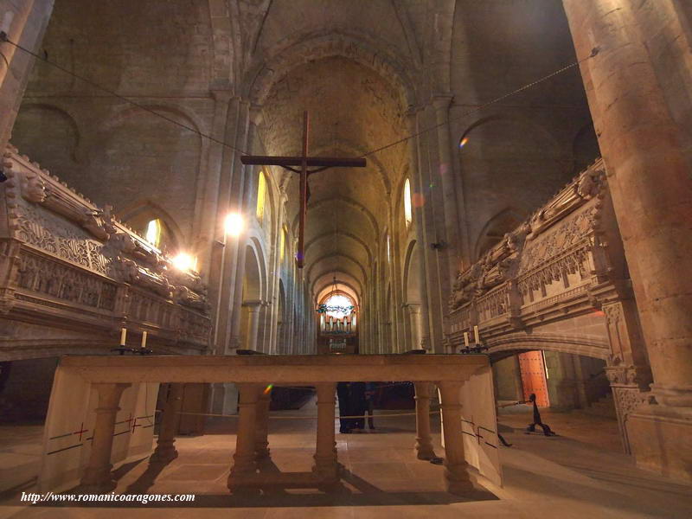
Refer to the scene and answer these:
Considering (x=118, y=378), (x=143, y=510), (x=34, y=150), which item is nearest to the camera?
(x=143, y=510)

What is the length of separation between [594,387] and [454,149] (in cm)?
785

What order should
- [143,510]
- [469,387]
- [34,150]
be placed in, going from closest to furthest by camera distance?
[143,510] < [469,387] < [34,150]

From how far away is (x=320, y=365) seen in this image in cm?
311

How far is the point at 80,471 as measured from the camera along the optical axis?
3.36 m

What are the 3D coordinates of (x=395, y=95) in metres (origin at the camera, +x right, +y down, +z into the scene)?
(1.91, -6.29, 14.05)

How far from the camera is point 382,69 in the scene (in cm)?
1354

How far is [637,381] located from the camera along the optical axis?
4035mm

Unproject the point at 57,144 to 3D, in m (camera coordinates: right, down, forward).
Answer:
(-9.07, -3.60, 11.51)

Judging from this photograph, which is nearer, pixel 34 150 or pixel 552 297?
pixel 552 297

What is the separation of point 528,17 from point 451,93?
11.7 ft

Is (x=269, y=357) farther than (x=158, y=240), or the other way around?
(x=158, y=240)

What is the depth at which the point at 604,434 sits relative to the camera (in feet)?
20.5

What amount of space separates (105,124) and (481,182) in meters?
12.1

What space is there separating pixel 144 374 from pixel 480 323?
7.37 metres

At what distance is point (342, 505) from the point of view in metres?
2.69

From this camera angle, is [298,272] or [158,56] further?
[298,272]

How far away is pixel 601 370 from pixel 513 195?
17.9ft

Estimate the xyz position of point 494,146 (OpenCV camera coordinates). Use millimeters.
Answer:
(4920, -3744, 12141)

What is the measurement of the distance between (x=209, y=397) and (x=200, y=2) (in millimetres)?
12007

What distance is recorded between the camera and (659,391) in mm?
3586

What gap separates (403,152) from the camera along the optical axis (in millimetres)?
14484

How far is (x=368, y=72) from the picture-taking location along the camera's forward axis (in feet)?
47.9
